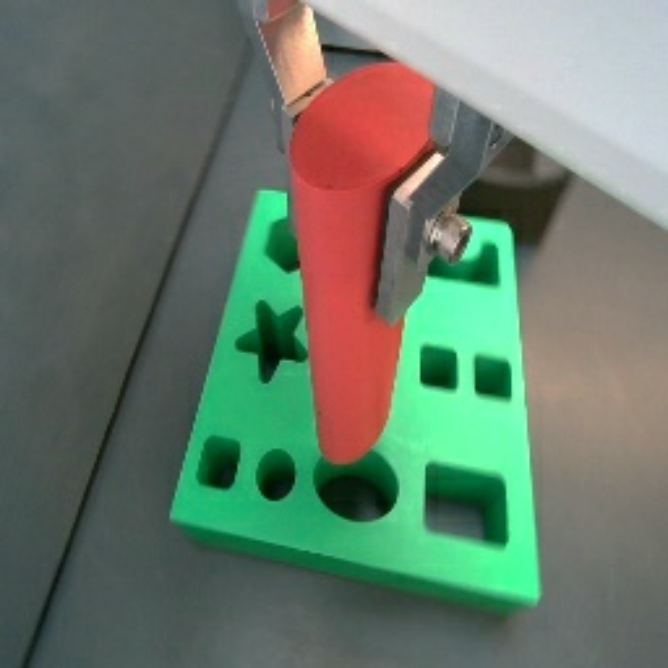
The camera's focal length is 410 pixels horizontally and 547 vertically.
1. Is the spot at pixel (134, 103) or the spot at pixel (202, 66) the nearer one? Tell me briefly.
Should be the spot at pixel (134, 103).
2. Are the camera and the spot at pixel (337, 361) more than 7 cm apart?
yes
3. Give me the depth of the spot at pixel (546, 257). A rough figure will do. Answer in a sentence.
It's 41 cm away.
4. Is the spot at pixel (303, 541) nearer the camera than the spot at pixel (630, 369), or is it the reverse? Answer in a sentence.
That's the spot at pixel (303, 541).
